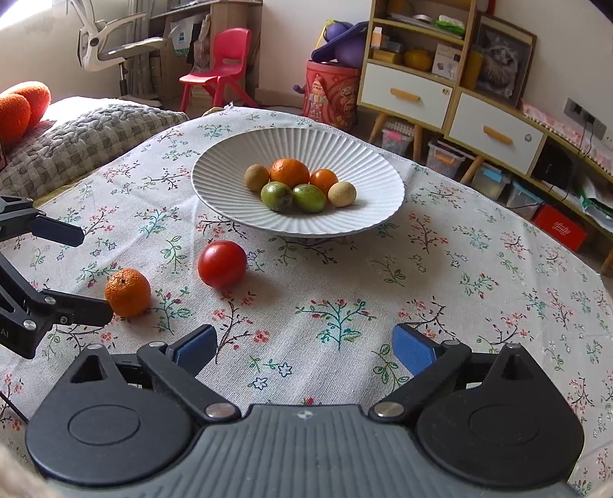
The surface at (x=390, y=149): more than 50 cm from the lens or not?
yes

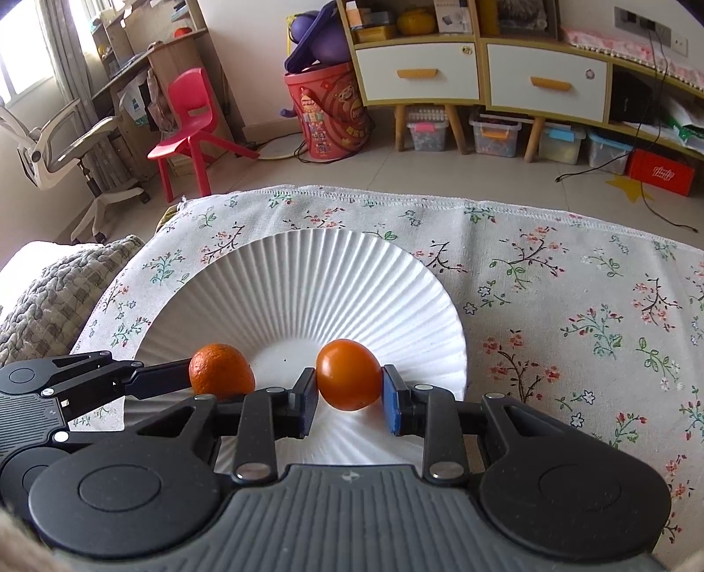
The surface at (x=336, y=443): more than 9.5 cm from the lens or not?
yes

